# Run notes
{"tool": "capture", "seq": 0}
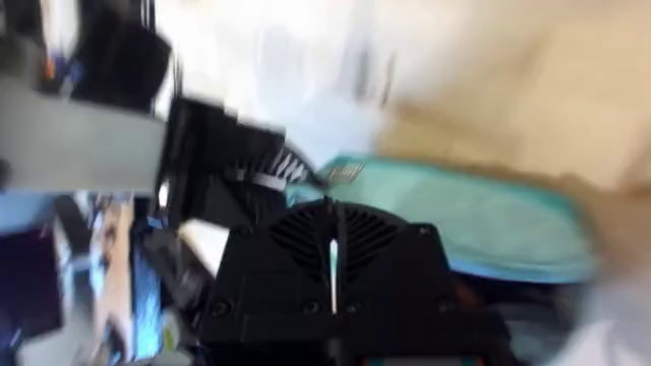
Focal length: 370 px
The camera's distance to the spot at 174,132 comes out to 27.8 centimeters.
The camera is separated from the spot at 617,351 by 23.5 centimeters.
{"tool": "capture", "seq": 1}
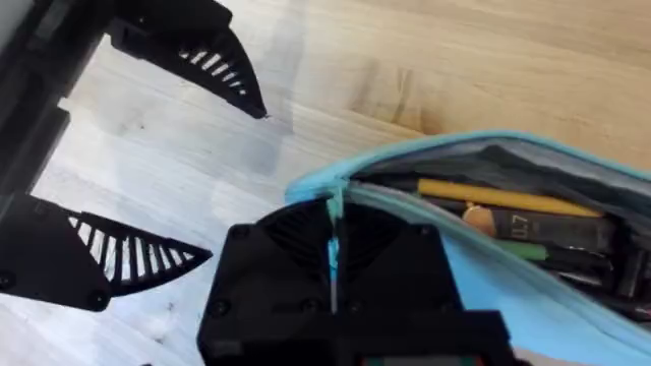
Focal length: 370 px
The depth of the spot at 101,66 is 36.8 centimeters.
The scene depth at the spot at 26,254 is 15.3 centimeters.
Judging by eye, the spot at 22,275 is 15.2 centimeters from the camera.
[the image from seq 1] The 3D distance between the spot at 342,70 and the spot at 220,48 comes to 11.2 centimeters.
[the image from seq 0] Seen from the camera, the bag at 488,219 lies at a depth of 25.2 centimeters.
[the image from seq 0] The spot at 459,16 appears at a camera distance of 28.5 centimeters.
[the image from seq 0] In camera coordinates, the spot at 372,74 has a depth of 35.4 centimeters.
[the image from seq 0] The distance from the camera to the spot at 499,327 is 10.0 centimeters.
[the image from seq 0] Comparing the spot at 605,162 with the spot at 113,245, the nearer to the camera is the spot at 605,162.
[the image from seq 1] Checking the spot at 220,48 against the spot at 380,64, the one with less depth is the spot at 220,48.
